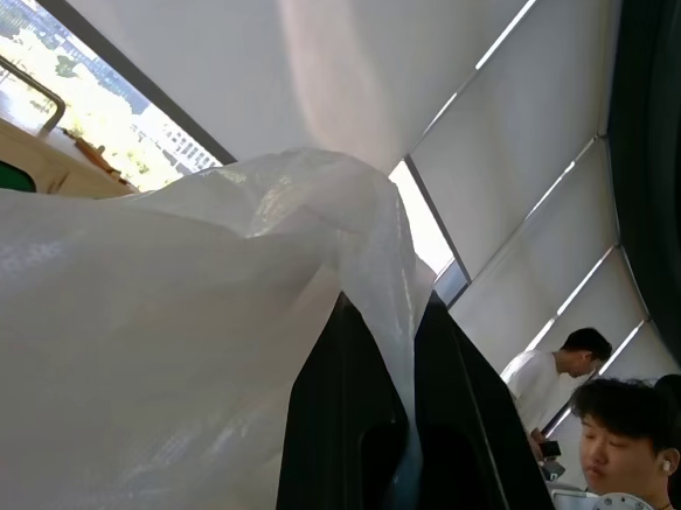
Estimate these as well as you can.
Query: Which one is farther, camera-wise: the spot at pixel 318,16 or the spot at pixel 439,363?
(1) the spot at pixel 318,16
(2) the spot at pixel 439,363
Result: 1
Query: Check whether the distance from the camera to the spot at pixel 363,169 is below 0.054 m.
(1) Yes
(2) No
Result: 2
Query: What's the length of the vector from the spot at pixel 306,385 to the spot at pixel 363,169?
(1) 0.034 m
(2) 0.055 m
Result: 2
Query: What depth does the camera see the spot at pixel 339,299 at?
(1) 0.051 m
(2) 0.075 m
Result: 2
Query: How far away does the spot at pixel 398,397 sit from the point where this was shot?
(1) 0.064 m
(2) 0.103 m
Result: 1
Query: Depth estimate for the spot at pixel 306,385, please.
(1) 0.016 m
(2) 0.067 m
(3) 0.032 m
Result: 2
